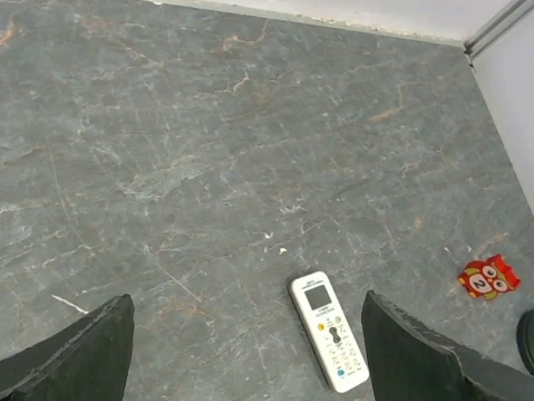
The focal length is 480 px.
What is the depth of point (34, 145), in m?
0.484
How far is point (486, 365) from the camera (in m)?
0.094
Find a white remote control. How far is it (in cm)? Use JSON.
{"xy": [311, 288], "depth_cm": 54.1}
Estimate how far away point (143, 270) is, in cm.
48.8
